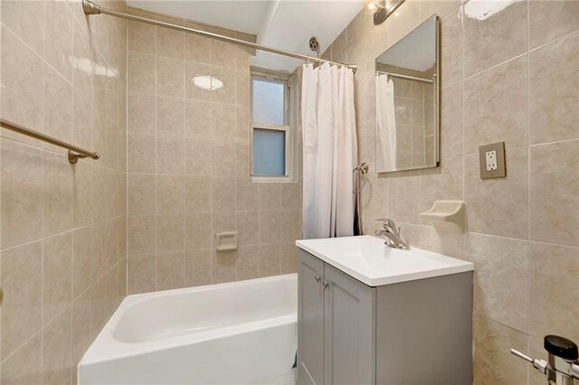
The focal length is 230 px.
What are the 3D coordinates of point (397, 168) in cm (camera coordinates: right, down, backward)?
(62, -14, -135)

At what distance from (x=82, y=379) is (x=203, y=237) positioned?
1.06 m

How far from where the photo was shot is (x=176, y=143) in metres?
1.91

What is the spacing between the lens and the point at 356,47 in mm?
1687

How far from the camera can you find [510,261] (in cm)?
84

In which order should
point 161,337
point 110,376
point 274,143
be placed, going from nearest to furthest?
point 110,376 → point 161,337 → point 274,143

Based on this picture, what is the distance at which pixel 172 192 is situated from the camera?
6.24 ft

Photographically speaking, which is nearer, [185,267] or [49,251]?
[49,251]

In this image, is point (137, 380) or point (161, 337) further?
point (161, 337)

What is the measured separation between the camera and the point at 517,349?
822 mm

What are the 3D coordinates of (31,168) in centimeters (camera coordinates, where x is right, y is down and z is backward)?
(-81, -8, -74)

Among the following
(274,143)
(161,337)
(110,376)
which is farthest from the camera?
(274,143)

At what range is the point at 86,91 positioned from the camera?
3.66 feet

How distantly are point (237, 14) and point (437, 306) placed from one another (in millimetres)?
2348

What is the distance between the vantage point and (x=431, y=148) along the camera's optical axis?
114cm

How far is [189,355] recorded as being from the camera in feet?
3.99

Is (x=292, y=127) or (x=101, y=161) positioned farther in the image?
(x=292, y=127)

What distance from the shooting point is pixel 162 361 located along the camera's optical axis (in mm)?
1181

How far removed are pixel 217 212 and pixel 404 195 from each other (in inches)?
57.7

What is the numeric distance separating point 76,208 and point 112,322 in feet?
2.80

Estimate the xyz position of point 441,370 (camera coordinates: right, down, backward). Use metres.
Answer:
(0.57, 0.67, -0.88)

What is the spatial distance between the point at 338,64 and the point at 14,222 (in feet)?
5.87

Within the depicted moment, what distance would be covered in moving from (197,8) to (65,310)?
6.96 ft
